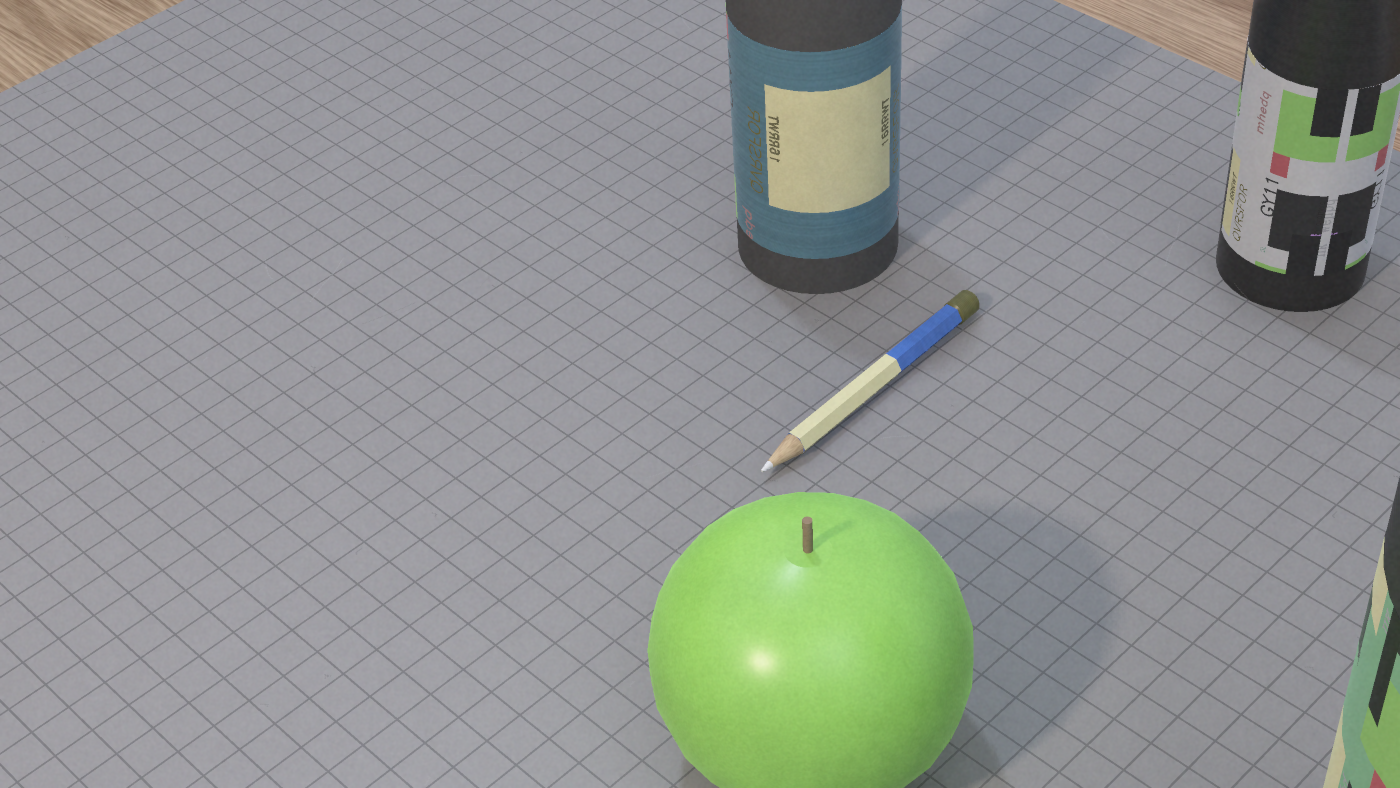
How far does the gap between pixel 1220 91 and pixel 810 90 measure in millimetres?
201

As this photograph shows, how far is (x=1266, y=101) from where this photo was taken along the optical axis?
633mm

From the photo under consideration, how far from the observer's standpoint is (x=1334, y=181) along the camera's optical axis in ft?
2.099

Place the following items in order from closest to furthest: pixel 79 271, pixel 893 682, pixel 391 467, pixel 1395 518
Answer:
pixel 1395 518 → pixel 893 682 → pixel 391 467 → pixel 79 271

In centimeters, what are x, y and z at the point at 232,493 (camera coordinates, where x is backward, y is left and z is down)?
(-64.0, 14.2, 3.0)

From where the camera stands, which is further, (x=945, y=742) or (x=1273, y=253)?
(x=1273, y=253)

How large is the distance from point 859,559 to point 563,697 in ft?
0.364

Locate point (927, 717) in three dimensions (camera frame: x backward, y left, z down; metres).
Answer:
(-0.505, -0.054, 0.077)

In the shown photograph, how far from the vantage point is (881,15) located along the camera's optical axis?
2.071 ft

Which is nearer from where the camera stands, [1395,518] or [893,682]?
[1395,518]

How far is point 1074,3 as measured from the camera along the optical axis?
2.115 meters

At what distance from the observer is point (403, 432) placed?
656 millimetres

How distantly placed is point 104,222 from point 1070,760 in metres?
0.394

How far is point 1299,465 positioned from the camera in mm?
625

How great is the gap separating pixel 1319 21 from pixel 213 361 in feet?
1.176

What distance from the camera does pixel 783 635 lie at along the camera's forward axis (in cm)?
49.5

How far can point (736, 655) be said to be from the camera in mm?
498

